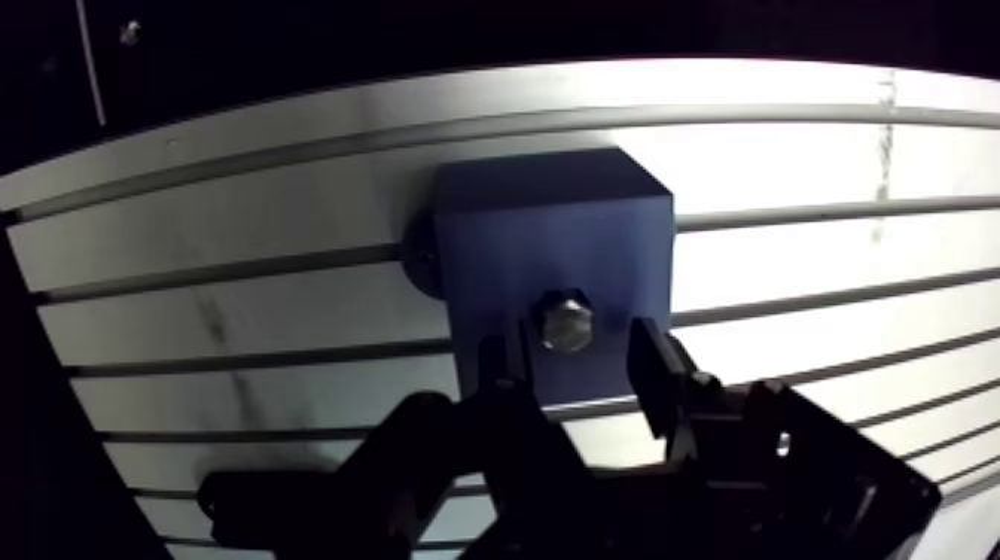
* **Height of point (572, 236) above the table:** 0.071 meters
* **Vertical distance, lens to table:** 0.232 meters
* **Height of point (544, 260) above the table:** 0.071 meters
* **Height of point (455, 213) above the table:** 0.069 meters
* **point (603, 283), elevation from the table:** 0.072 meters
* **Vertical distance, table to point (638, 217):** 0.071 meters
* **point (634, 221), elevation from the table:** 0.071 meters
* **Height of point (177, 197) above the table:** 0.000 meters
